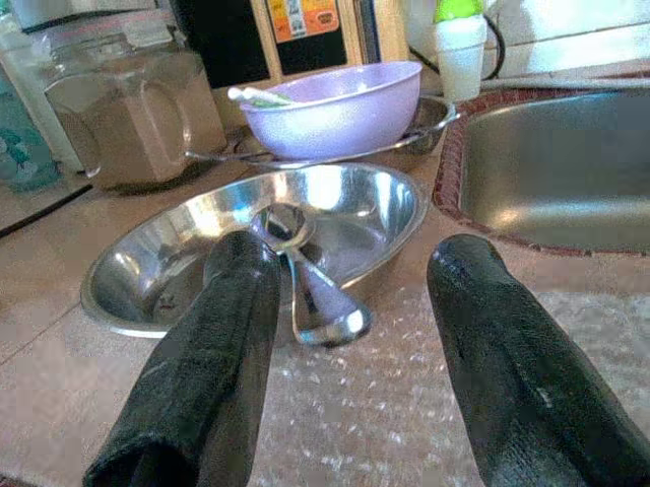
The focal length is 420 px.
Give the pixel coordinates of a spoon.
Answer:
(306, 293)

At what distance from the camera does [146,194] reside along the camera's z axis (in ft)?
1.25

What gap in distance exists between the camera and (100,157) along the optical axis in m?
0.37

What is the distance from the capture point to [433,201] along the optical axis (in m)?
0.25

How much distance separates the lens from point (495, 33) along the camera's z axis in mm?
470

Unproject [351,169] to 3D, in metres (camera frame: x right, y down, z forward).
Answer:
(0.014, -0.044, 0.243)

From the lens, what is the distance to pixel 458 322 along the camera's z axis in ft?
0.27

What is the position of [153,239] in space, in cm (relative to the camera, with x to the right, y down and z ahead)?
(-9.7, -0.2, 22.6)

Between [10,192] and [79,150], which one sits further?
[10,192]

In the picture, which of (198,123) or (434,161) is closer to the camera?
(434,161)

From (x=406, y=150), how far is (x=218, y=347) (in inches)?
9.81

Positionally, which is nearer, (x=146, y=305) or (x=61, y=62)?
(x=146, y=305)

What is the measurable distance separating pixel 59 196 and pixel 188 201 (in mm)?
292

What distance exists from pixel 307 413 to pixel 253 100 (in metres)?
0.20

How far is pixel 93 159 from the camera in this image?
14.83 inches

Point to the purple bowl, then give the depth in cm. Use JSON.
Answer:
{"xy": [335, 107], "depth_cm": 26.5}

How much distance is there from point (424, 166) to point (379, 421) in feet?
0.71

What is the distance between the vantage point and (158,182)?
0.37m

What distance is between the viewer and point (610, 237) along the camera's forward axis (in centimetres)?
42.7
